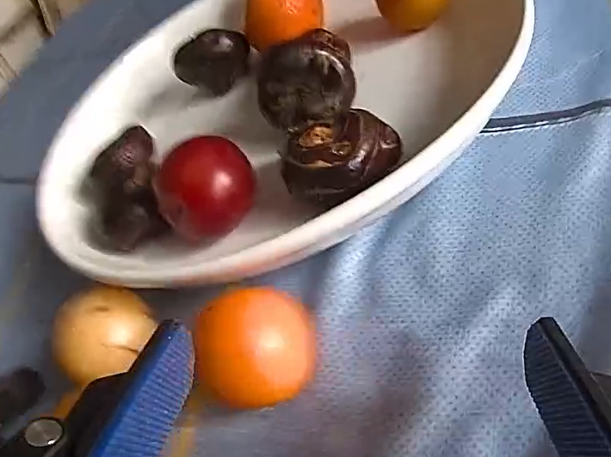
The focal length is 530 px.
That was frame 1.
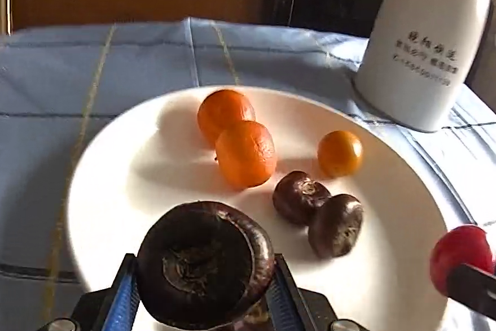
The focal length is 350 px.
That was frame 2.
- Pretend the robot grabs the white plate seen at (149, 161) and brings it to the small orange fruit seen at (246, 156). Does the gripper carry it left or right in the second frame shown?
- Right.
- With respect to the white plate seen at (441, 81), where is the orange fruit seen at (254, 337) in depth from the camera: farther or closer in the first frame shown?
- Closer.
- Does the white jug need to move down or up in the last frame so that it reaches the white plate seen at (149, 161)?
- Down.
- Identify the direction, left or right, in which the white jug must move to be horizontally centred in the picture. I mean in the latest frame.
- Left.
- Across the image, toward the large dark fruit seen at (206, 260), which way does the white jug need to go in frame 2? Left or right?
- Left.
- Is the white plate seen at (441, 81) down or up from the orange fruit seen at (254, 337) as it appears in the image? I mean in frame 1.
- Up.
